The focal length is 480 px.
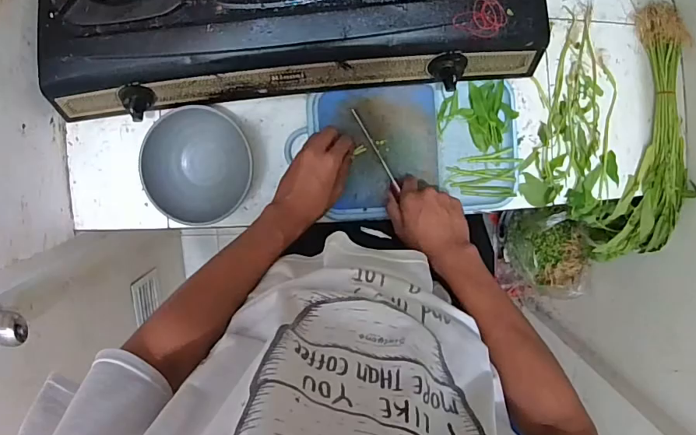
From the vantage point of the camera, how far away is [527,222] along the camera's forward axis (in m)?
1.096

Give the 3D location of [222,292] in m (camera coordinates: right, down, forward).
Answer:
(-0.129, 0.079, 0.480)

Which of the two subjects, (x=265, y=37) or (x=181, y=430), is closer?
(x=181, y=430)

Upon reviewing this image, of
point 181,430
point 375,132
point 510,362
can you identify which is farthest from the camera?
point 375,132

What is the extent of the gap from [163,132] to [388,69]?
13.07 inches

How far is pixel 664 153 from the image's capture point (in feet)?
2.230

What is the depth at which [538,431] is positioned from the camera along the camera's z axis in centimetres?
40.2

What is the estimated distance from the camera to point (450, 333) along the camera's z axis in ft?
1.473

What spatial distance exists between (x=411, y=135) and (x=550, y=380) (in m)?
0.384

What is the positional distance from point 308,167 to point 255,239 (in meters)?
0.111

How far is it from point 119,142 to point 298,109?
0.949 ft

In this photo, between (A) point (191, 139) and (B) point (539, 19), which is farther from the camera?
(A) point (191, 139)

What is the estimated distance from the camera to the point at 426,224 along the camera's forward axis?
1.968 ft

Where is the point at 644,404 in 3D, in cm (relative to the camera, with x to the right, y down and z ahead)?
(63.3, 42.3, 83.7)

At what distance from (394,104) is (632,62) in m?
0.443

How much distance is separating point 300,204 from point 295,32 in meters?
0.211

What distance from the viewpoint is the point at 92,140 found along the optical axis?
2.234 feet

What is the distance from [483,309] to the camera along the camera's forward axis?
518 mm

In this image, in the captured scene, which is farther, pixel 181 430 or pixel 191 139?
pixel 191 139

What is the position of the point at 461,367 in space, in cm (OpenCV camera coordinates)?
(10.3, 13.8, 41.4)

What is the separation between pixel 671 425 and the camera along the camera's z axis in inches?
28.25

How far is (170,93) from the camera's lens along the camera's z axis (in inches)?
23.31

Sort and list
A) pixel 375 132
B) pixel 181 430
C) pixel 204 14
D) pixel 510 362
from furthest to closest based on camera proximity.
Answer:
pixel 375 132
pixel 204 14
pixel 510 362
pixel 181 430
